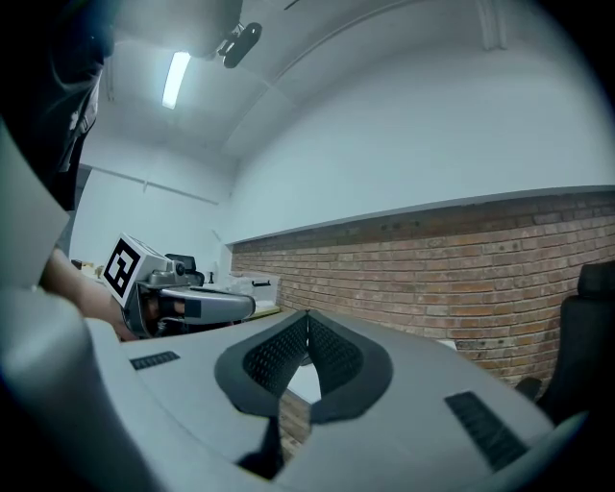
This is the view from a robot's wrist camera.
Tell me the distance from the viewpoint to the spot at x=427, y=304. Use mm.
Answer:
587mm
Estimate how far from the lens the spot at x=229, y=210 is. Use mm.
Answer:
2362mm
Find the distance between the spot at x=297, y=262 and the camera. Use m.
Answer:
1.254m
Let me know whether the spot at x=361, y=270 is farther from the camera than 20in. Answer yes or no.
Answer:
Yes
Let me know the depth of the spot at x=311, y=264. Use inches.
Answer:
44.9in
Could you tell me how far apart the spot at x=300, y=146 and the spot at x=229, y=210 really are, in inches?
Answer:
68.8in
